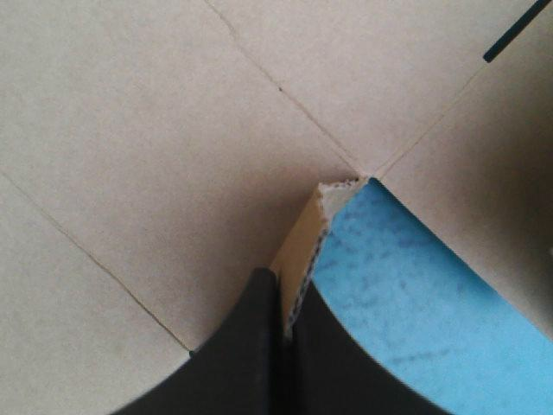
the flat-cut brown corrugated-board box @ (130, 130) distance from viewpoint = 0.161 m
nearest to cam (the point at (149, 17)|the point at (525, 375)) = the point at (149, 17)
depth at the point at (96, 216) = 0.163 m
